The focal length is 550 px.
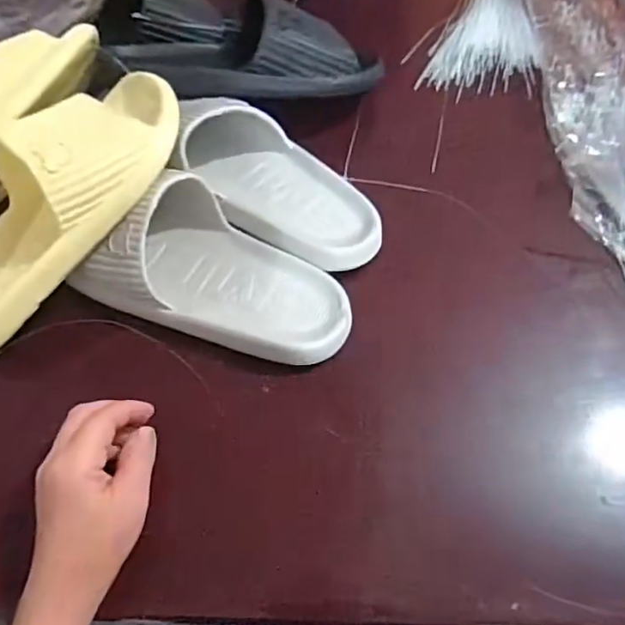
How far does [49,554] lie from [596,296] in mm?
458

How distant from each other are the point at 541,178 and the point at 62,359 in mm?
475

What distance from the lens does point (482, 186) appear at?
0.546 m

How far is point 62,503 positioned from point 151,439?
0.071 meters

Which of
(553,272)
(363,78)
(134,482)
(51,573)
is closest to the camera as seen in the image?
(51,573)

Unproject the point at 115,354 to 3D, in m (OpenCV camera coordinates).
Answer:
(-0.182, 0.041, 0.506)

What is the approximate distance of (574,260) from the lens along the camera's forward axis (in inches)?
19.51

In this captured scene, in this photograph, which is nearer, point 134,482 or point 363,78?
point 134,482

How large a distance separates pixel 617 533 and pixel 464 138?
389 millimetres

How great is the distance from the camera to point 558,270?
19.49 inches

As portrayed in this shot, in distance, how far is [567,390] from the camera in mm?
467

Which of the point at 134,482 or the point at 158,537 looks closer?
the point at 134,482

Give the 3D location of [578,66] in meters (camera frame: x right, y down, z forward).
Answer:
(0.280, -0.255, 0.607)

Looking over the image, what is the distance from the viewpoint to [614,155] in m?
0.544

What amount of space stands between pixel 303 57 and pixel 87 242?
10.16 inches

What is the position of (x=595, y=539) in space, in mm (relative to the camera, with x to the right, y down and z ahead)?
(233, 189, 435)

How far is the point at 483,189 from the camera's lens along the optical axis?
544mm

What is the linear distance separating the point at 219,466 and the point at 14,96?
368mm

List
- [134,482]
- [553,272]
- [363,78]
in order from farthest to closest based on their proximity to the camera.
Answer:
[363,78] → [553,272] → [134,482]

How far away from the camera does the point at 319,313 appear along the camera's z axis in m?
0.436

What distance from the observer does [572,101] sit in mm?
578

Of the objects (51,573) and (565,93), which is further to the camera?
(565,93)

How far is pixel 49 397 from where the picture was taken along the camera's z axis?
476 millimetres
